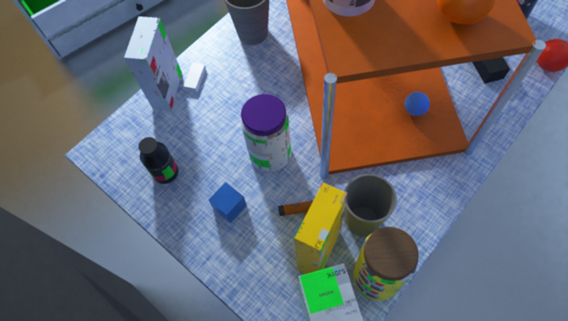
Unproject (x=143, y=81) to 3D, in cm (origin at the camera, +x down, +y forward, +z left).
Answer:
(-13.8, 80.4, 24.5)

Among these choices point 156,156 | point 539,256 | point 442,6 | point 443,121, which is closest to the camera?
point 442,6

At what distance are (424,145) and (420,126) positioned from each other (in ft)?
0.12

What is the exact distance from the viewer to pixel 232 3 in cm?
90.3

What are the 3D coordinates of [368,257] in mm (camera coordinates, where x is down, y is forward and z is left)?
(123, 590, -107)

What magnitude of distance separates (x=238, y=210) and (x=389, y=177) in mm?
265

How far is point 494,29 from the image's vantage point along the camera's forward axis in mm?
574

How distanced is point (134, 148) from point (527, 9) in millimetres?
769

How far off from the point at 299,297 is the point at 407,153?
1.005 ft

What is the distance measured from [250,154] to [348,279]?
0.981 ft

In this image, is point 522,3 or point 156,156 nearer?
point 156,156

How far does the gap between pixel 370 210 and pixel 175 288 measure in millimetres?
853

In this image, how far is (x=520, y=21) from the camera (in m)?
0.58

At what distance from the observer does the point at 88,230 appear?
4.943 feet

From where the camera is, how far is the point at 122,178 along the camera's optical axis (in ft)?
2.70

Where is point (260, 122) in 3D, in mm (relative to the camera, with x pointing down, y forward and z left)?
(-57, 696, 36)

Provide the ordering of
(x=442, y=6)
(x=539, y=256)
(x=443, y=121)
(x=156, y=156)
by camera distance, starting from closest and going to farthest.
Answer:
(x=442, y=6) < (x=156, y=156) < (x=443, y=121) < (x=539, y=256)

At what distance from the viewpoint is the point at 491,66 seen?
2.796ft

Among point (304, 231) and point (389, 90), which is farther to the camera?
point (389, 90)

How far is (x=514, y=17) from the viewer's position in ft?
1.91

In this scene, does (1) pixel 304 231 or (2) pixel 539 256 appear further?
(2) pixel 539 256

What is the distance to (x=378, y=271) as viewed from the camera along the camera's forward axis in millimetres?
581

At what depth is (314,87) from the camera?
873 millimetres
